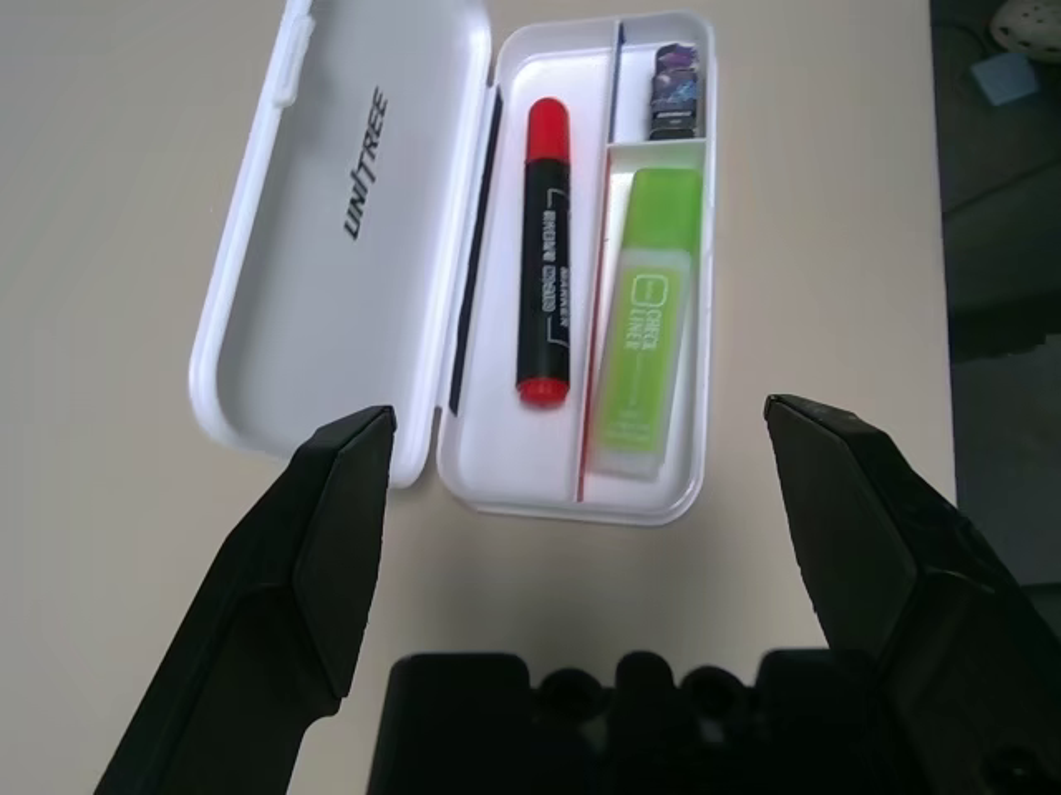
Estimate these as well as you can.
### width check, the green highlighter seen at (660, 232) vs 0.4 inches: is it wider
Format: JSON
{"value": true}

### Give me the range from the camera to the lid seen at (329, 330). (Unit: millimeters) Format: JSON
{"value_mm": 189}

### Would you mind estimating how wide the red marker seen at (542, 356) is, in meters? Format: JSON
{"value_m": 0.016}

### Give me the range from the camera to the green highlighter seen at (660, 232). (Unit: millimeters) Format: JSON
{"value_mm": 224}

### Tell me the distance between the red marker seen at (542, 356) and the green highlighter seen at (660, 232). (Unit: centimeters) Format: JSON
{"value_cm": 6.0}

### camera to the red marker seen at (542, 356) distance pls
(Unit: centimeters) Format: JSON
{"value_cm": 21.6}

